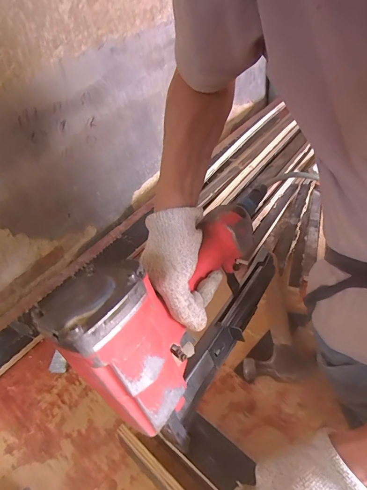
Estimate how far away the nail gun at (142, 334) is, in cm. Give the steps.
Opposite edges: (231, 205), (151, 437)
True size ~ 28.3 cm
Size in pixels = sqrt((231 - 151)**2 + (437 - 205)**2) = 245 px
Focal length ~ 320 px
Depth = focal length * true size / size in pixels = 320 * 28.3 / 245 = 37.0 cm
